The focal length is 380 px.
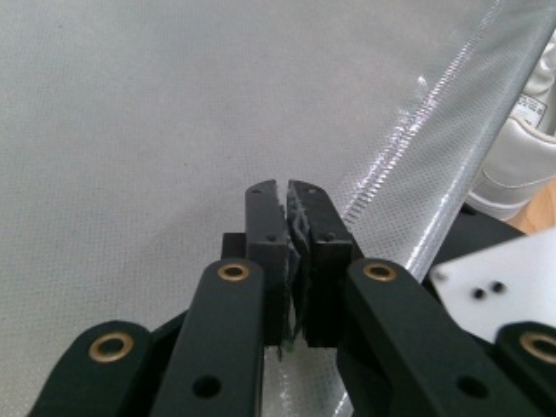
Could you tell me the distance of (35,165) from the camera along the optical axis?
161 mm

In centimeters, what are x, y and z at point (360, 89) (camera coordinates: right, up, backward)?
(4.2, 6.1, -19.7)

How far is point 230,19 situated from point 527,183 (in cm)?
24.6

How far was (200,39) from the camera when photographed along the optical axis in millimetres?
202

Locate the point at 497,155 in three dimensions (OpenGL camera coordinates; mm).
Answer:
(159, 39, -287)

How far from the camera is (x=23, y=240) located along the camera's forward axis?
141mm

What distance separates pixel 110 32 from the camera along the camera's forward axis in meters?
0.195

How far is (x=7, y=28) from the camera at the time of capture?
0.611 ft

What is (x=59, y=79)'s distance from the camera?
0.181 metres

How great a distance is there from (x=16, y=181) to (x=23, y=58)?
7.1cm

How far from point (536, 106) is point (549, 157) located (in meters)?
0.100

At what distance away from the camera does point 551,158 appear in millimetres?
280

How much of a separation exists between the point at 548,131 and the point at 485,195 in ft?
0.282

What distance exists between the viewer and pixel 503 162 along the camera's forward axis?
28.8 cm

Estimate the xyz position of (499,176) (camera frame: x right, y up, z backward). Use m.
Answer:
(0.165, 0.024, -0.297)

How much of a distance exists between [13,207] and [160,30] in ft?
0.392

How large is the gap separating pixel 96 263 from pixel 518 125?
28.2 cm

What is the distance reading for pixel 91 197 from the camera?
6.16 inches
